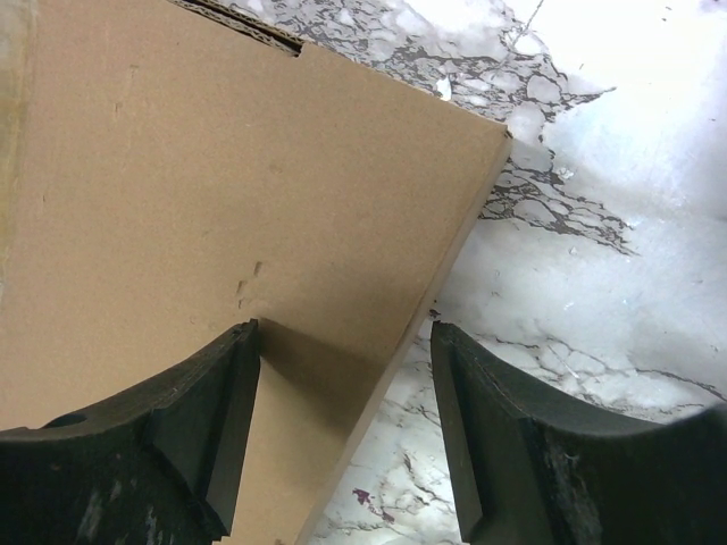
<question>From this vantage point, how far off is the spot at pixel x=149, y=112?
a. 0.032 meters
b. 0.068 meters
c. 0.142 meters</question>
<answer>c</answer>
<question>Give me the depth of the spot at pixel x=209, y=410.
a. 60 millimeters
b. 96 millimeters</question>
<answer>b</answer>
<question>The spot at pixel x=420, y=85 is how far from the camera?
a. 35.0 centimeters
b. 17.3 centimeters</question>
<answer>b</answer>
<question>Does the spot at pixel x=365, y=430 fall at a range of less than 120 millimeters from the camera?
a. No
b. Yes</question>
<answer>a</answer>
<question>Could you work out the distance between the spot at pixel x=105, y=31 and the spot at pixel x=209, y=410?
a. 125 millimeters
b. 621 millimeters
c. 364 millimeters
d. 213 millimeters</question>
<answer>a</answer>
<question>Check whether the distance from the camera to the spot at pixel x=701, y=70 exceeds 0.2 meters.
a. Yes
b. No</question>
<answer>b</answer>
